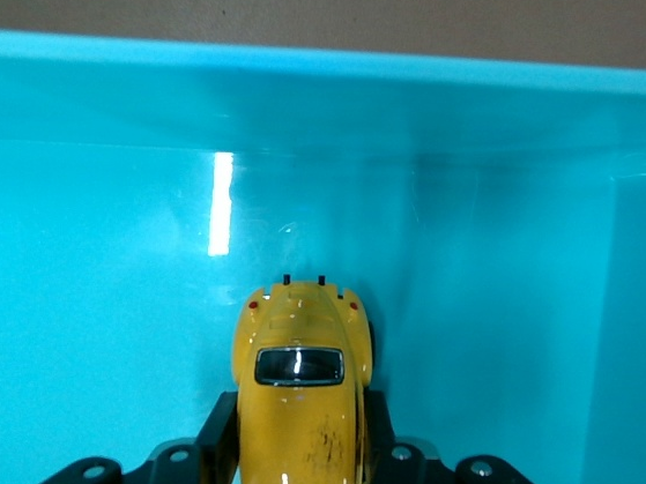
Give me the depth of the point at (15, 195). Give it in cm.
17.5 centimeters
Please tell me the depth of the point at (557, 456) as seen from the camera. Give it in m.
0.193 meters
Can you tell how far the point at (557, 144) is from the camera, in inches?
5.3 inches
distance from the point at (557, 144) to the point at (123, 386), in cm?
18.7 centimeters
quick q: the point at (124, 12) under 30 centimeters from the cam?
yes
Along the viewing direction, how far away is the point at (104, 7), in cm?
16.3 centimeters
